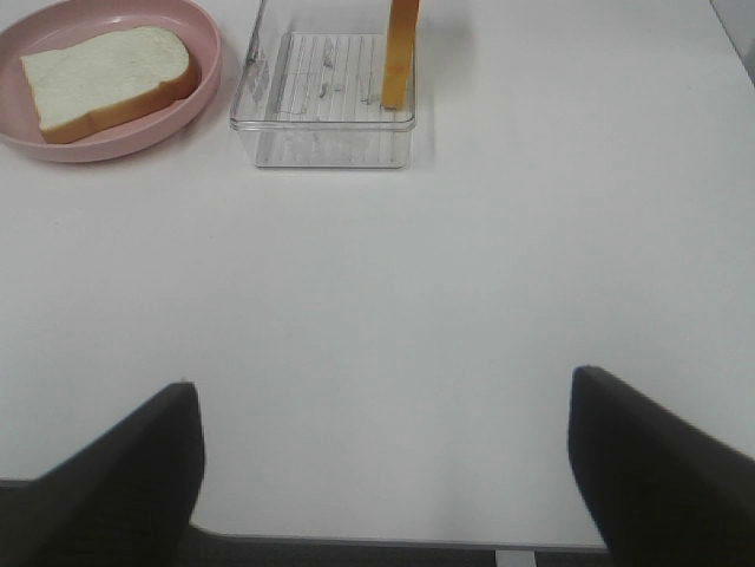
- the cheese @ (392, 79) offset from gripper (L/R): right by 1.9 cm
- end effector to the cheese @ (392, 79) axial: 37.5 cm
